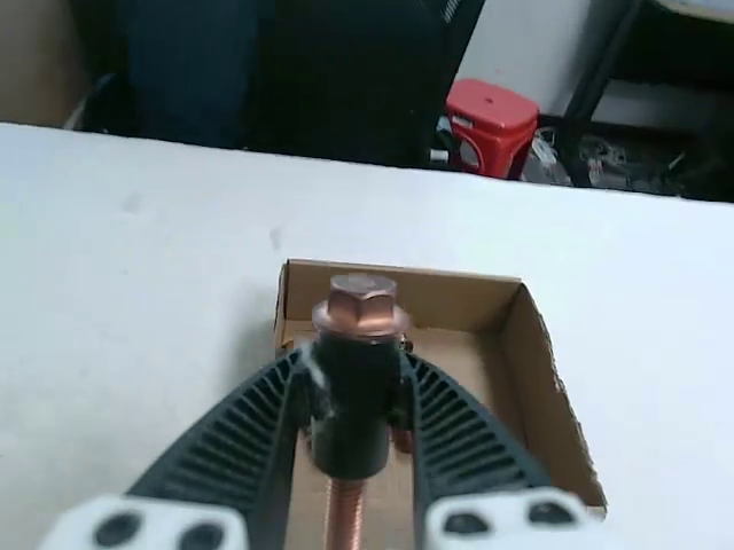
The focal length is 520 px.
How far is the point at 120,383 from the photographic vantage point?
30.1cm

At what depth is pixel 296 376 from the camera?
116mm

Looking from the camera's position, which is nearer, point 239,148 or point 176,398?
point 176,398

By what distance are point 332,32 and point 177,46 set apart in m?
0.185

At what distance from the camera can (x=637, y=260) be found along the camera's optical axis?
475 millimetres

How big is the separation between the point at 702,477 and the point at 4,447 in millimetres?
394

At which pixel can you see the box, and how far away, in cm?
(459, 299), 35.0 cm

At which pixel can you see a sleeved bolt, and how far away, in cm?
(361,311), 11.4 cm

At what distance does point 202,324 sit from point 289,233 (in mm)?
116

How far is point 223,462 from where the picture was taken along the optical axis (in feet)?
0.296

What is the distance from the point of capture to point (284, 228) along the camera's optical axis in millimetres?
427

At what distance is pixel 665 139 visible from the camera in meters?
2.214

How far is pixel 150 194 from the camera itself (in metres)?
0.439

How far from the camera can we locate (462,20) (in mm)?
666

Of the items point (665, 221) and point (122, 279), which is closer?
point (122, 279)

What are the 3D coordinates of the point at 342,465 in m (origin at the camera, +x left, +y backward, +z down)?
(0.008, -0.124, 0.046)

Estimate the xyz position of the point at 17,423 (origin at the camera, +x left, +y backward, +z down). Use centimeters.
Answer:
(19.1, -27.4, 7.9)

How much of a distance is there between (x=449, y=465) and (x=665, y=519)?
274 millimetres
